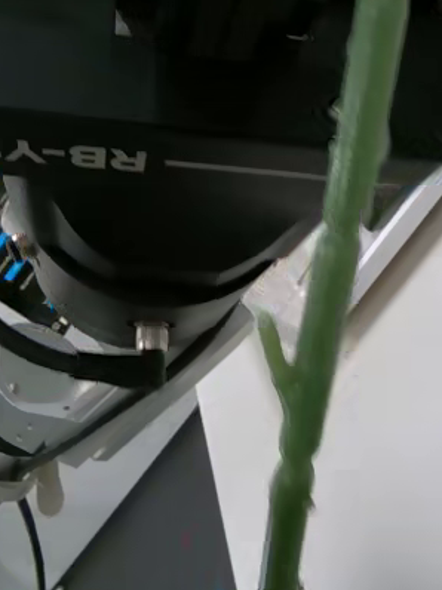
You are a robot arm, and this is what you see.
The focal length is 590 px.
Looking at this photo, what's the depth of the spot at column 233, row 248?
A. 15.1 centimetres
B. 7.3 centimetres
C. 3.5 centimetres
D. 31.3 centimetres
A
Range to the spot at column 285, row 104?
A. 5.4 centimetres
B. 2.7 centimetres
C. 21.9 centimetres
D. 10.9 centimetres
D
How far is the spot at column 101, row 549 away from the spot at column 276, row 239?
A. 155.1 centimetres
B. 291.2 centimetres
B
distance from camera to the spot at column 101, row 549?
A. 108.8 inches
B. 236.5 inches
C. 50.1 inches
A
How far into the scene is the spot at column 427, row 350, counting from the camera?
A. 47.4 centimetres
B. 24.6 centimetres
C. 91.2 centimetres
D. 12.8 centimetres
A
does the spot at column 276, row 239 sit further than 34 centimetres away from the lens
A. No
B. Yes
A
